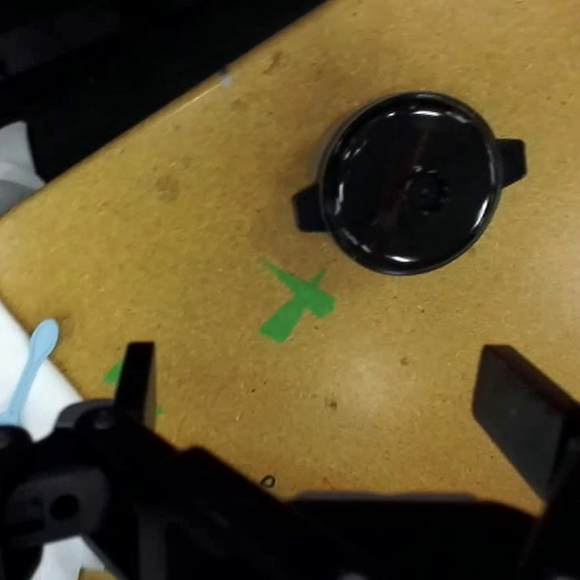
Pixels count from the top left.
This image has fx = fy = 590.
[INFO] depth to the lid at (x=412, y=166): 39 cm
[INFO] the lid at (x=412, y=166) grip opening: 12 cm
